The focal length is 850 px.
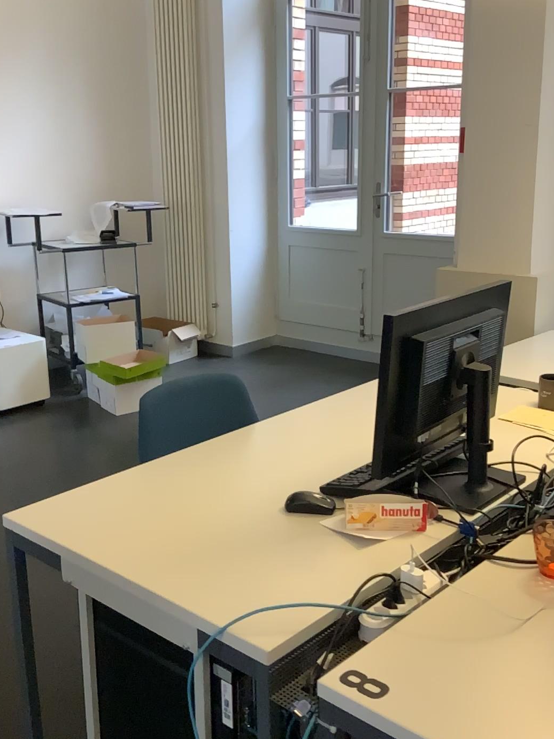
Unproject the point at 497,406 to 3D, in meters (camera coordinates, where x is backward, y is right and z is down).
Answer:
(-2.56, 0.66, 0.11)

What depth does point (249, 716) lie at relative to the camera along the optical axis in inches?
60.3

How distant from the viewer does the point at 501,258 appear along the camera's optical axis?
364 cm

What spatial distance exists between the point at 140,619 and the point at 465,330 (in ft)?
3.00

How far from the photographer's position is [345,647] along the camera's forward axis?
4.91 ft

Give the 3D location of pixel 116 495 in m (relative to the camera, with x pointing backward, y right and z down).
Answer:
(-1.96, -0.37, 0.29)

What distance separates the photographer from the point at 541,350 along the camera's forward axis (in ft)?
10.3

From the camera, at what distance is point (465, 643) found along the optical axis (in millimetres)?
1384

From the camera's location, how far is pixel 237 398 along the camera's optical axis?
8.27 feet

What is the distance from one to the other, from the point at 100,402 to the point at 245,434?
9.03 ft

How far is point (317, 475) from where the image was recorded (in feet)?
6.89

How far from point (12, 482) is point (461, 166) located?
248cm

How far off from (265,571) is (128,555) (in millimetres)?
280

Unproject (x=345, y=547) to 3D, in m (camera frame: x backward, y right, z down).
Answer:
(-1.72, 0.14, 0.36)

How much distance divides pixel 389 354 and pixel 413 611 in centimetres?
54

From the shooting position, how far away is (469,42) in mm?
3535

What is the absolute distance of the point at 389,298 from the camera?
4.98m
